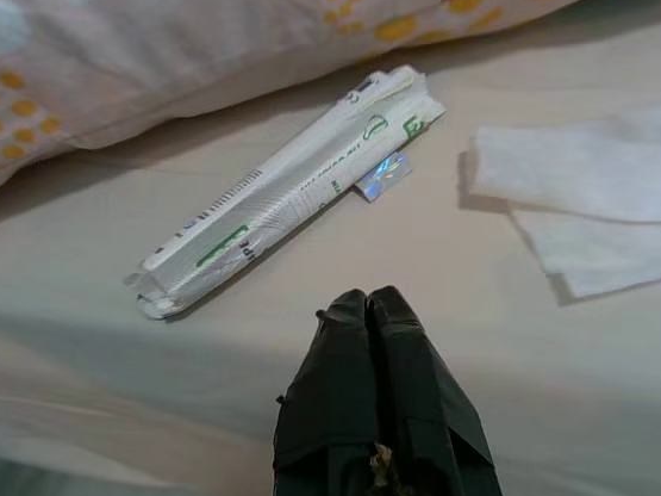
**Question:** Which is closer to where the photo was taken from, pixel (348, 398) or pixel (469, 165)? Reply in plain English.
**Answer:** Closer: pixel (348, 398)

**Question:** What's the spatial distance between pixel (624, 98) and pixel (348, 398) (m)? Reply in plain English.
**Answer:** Close to 0.195 meters.

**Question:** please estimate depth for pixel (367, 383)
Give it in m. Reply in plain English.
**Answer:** Depth: 0.073 meters.

